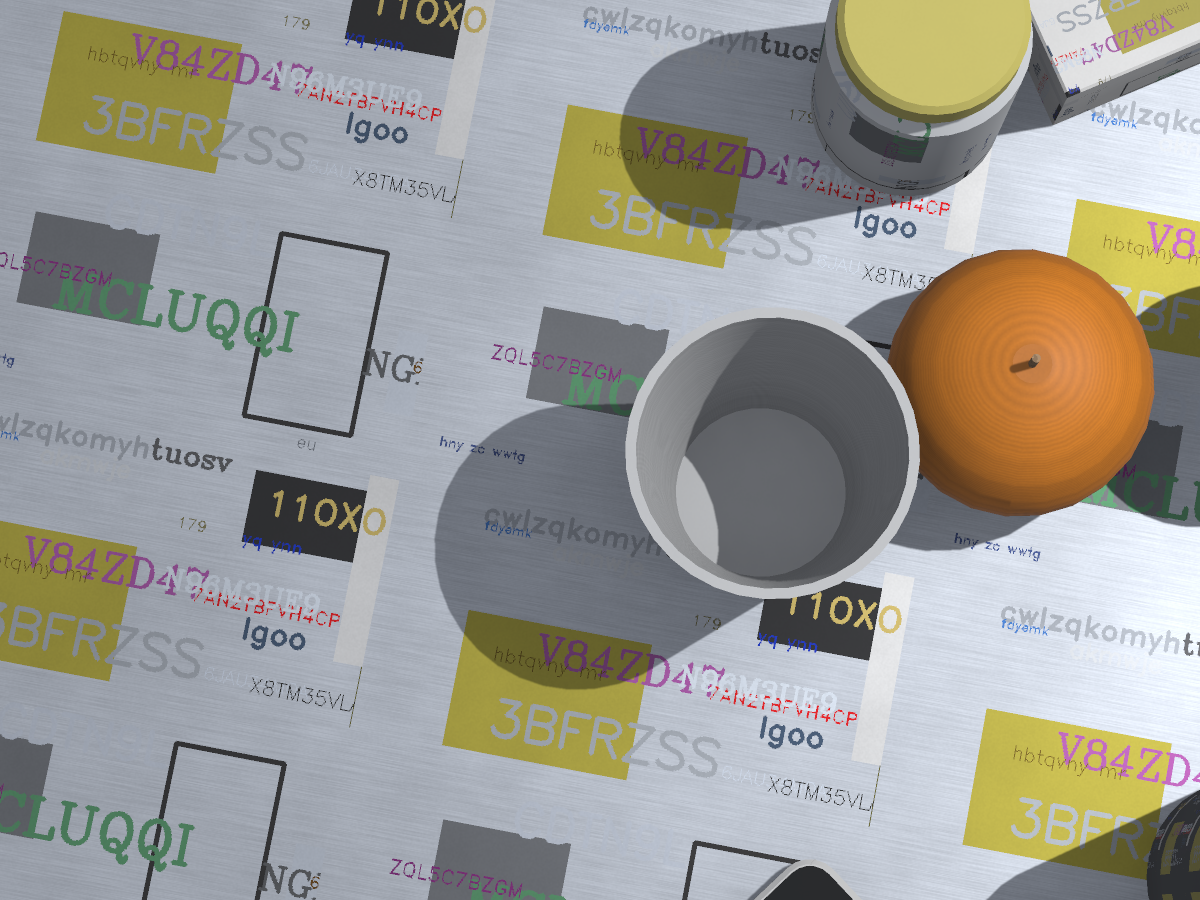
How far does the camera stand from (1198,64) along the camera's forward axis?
114.3 cm

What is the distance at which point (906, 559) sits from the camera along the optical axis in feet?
3.685

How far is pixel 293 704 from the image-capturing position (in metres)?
1.119

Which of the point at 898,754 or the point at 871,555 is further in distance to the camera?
the point at 898,754

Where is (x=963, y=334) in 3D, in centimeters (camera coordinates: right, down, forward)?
(10.6, -3.4, 106.2)

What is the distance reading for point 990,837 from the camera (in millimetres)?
1112

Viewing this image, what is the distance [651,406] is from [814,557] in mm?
103

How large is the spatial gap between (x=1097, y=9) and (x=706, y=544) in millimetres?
202

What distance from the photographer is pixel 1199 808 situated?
1046 millimetres

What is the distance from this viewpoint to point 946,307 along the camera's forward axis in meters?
1.070

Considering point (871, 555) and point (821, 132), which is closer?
point (871, 555)

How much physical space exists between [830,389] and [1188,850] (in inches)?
6.80

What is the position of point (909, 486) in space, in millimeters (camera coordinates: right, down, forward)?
(87, 10, 1028)

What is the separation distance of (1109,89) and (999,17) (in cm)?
9.8

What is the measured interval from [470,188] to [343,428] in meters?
0.085

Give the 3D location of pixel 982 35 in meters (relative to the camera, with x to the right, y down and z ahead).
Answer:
(0.108, -0.118, 1.031)

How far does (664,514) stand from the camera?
42.19 inches

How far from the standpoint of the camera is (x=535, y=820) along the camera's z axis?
3.653 ft

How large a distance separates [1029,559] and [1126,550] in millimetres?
30

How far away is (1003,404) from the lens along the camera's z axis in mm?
1056
